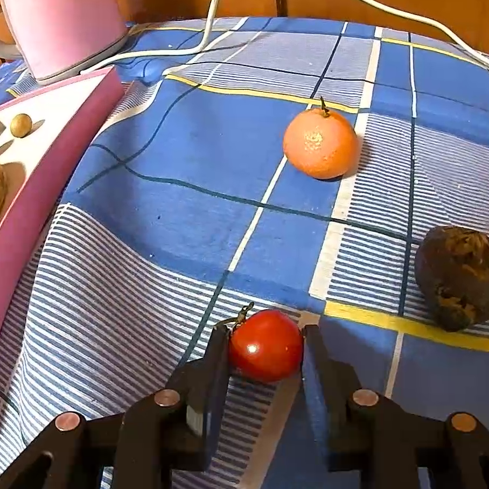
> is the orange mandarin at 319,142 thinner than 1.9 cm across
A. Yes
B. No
B
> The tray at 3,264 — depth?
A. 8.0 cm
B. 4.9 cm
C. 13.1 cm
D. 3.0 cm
C
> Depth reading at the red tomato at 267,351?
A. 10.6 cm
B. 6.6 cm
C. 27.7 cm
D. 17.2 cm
A
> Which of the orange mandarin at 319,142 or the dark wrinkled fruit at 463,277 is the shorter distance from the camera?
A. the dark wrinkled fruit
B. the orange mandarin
A
